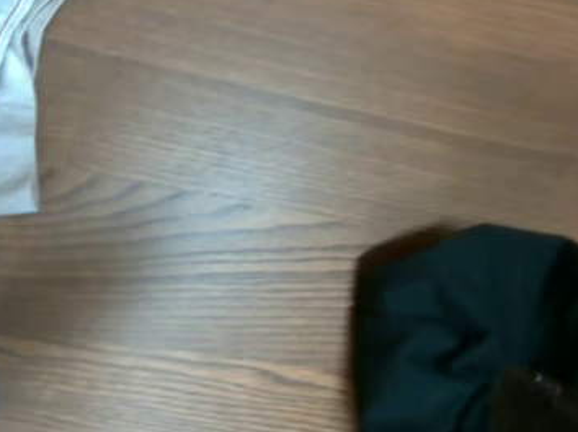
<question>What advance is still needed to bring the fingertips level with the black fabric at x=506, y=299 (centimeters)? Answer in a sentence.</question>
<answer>Moving straight along its axis, the tool tip reaches the level of the black fabric at x=506, y=299 after 25.4 centimeters.</answer>
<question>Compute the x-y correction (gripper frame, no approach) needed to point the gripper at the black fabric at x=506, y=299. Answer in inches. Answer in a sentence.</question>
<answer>In the tool frame, pointing the fingers straight at the black fabric at x=506, y=299 calls for a shift of 7.8 inches to the right and 6.9 inches down.</answer>
